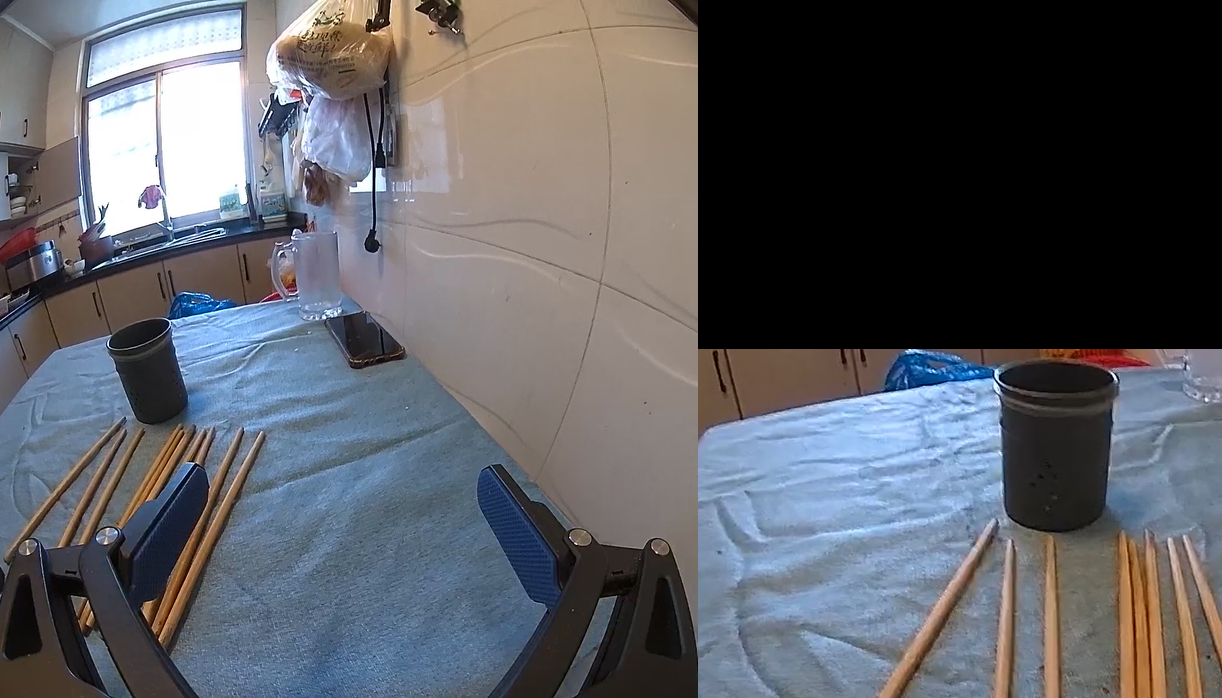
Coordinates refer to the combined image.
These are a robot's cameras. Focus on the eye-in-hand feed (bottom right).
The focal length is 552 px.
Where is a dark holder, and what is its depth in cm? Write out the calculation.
Location: (1054, 449)
Edges: (1000, 446), (1111, 446)
Span in pixels = 1111 - 1000 = 111 px
Actual span ≈ 7.2 cm
Distance from the camera = focal length * actual span / span in pixels = 552 * 7.2 / 111 = 35.8 cm
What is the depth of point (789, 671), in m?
0.270
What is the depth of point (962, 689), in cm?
26.3
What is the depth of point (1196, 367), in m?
0.591
